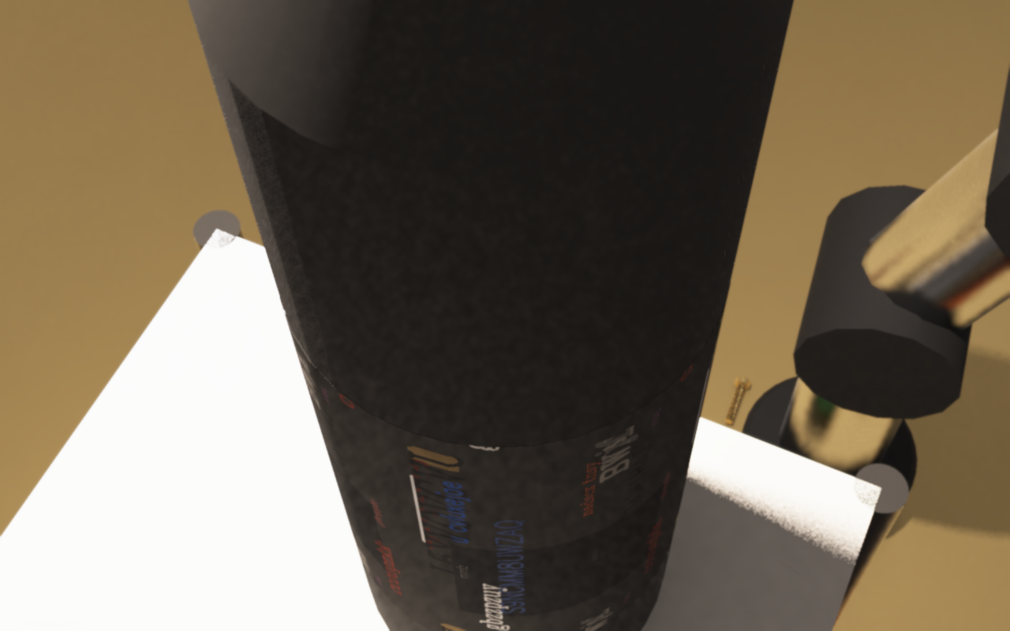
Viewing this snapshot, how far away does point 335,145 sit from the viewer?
17.1 centimetres

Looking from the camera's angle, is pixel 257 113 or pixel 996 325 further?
pixel 996 325

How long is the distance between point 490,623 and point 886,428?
46.3 cm

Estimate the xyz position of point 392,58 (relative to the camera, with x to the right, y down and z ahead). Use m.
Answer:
(-0.014, -0.031, 0.162)

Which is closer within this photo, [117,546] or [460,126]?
[460,126]

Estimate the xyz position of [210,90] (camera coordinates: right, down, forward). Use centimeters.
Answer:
(-22.5, -17.2, 101.8)

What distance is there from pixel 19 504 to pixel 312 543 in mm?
517

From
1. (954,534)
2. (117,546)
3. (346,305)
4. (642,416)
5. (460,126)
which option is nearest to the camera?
(460,126)

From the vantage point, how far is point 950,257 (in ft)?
1.921

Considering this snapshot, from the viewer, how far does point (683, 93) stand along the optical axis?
0.170 meters

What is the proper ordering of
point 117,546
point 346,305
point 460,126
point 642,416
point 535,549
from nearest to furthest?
1. point 460,126
2. point 346,305
3. point 642,416
4. point 535,549
5. point 117,546

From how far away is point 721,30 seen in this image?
6.72 inches

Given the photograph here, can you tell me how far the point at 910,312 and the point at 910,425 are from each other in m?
0.255

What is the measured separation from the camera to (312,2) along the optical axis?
0.537 ft

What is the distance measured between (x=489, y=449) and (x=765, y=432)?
606mm

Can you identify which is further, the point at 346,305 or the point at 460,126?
the point at 346,305

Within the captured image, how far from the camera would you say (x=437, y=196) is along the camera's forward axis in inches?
6.80

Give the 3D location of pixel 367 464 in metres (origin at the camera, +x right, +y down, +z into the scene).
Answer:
(-0.027, 0.030, 0.263)

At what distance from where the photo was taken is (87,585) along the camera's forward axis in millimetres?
386

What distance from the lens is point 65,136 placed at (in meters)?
0.997

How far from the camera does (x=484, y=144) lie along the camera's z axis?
0.545 ft

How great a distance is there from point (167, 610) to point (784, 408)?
52.1 cm

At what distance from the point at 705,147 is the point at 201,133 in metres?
0.861
